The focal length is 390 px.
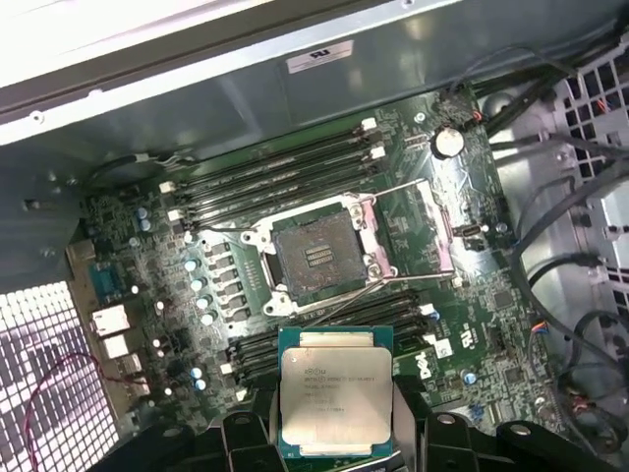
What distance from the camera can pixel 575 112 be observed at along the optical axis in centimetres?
27.8

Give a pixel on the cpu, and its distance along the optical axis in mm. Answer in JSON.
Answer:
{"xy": [334, 403], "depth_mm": 146}

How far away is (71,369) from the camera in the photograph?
0.235m

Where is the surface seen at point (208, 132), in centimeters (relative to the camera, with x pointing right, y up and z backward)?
(-6.3, 6.5, -23.2)

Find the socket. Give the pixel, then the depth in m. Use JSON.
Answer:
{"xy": [316, 258], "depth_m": 0.287}

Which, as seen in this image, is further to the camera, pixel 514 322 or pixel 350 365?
pixel 514 322

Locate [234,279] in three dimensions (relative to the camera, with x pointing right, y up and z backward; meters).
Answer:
(-0.060, -0.029, -0.291)

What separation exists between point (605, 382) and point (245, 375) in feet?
0.917

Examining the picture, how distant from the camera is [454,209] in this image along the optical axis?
0.946ft

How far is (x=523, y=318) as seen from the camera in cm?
29.2

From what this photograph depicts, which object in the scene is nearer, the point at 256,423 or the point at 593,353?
the point at 256,423

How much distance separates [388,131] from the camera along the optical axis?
11.26 inches

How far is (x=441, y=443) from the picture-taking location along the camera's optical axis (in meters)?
0.094

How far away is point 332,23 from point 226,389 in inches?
10.17

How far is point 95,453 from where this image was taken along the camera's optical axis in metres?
0.234

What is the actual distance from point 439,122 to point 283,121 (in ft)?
0.384

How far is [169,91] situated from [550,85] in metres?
0.280

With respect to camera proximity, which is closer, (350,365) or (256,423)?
(256,423)

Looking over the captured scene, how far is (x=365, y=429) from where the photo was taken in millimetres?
146
